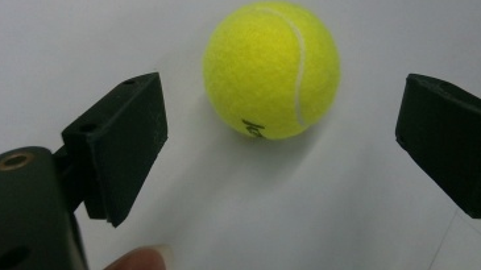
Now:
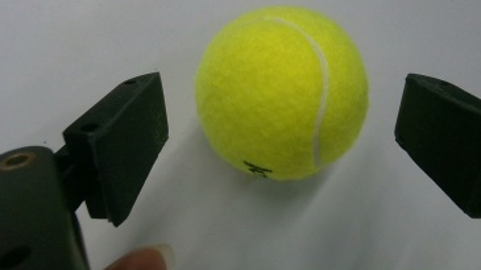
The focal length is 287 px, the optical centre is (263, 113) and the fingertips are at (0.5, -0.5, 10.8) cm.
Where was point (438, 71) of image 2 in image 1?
[409, 62]
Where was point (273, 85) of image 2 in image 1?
[263, 56]
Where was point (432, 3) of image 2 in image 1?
[403, 3]
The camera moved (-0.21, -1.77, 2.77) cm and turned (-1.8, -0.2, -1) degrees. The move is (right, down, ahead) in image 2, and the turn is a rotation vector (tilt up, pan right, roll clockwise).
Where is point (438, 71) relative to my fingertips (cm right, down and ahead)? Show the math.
Match in image 1: (409, 62)
Lens distortion: small
Without the rotation = (409, 62) rotated by (1.8, 0.2, 1) degrees = (412, 55)
Shift in x = 412 - 438 = -26 px
Pixels from centre = 412 - 263 = 149 px
Depth = (focal length * move right - pixels from centre * move ahead) / shift = (287 * (-0.21) - 149 * 2.77) / (-26) = (-60.27 - 412.73) / (-26) = -473 / (-26) = 18.2 cm
Right of the camera = (x - centre x) * depth / focal length = (438 - 263) * 18.2 / 287 = 11.1 cm
Down from the camera = (y - centre y) * depth / focal length = (71 - 113) * 18.2 / 287 = -2.7 cm
From the fingertips = (right, down, depth) - fingertips = (11.1, -2.7, 18.2) - (0.5, -0.5, 10.8) = (10.6, -2.2, 7.4) cm
Between the fingers? no
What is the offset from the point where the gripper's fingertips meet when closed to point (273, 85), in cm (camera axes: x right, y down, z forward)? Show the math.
Match in image 1: (263, 56)
Lens distortion: small
Without the rotation = (263, 56) rotated by (1.8, 0.2, 1) degrees = (265, 47)
Shift in y = 47 - 85 = -38 px
Pixels from centre = 47 - 113 = -66 px
Depth = (focal length * move down - pixels from centre * move ahead) / shift = (287 * (-1.77) - (-66) * 2.77) / (-38) = (-507.99 - (-182.82)) / (-38) = -325.17 / (-38) = 8.6 cm
Right of the camera = (x - centre x) * depth / focal length = (273 - 263) * 8.6 / 287 = 0.3 cm
Down from the camera = (y - centre y) * depth / focal length = (85 - 113) * 8.6 / 287 = -0.8 cm
From the fingertips = (right, down, depth) - fingertips = (0.3, -0.8, 8.6) - (0.5, -0.5, 10.8) = (-0.2, -0.3, -2.2) cm
Between the fingers? maybe
